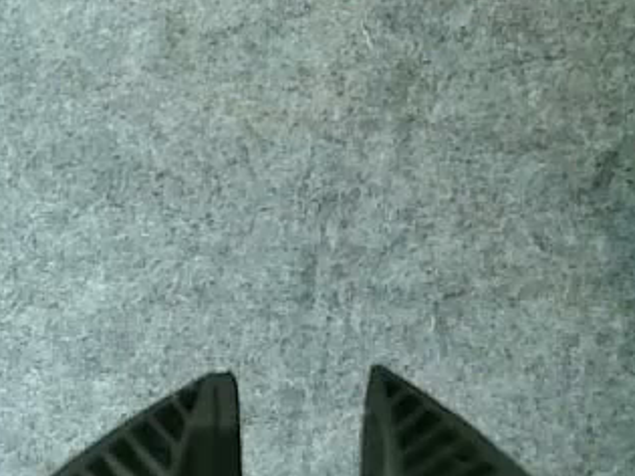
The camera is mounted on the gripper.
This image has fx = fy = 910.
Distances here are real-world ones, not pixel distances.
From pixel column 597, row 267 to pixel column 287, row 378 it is 0.098 m.
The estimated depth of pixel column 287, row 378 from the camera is 0.276 m.
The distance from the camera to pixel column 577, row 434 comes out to 0.269 m.
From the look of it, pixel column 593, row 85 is 0.269 m from the camera.
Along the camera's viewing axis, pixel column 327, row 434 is 0.275 m out.
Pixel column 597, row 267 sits 0.269 m from the camera.
